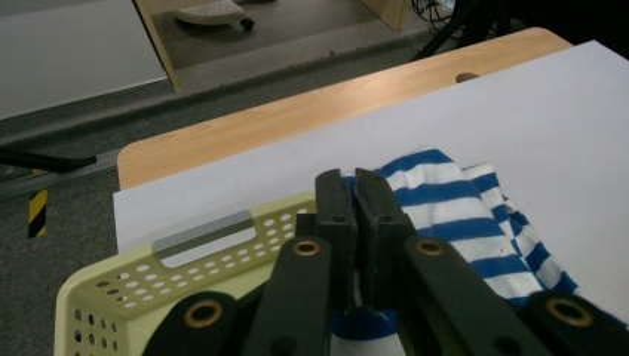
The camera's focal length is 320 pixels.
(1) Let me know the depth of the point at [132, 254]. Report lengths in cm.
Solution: 24.6cm
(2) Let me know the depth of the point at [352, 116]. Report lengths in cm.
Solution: 45.1cm
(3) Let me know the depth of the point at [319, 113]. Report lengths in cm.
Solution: 48.4cm
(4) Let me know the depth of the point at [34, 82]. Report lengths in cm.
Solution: 112.2cm
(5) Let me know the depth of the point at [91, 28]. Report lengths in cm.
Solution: 108.4cm
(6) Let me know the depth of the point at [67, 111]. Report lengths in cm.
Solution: 124.6cm
